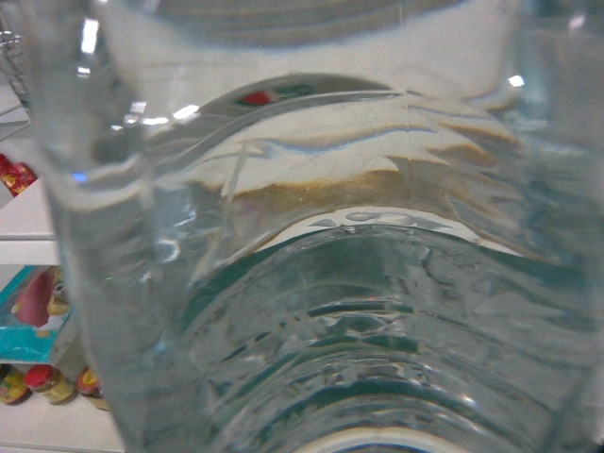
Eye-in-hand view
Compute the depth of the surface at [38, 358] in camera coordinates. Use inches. 22.0 inches
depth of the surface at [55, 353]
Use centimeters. 56.2 centimeters
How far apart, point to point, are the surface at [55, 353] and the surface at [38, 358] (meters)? 0.023 meters
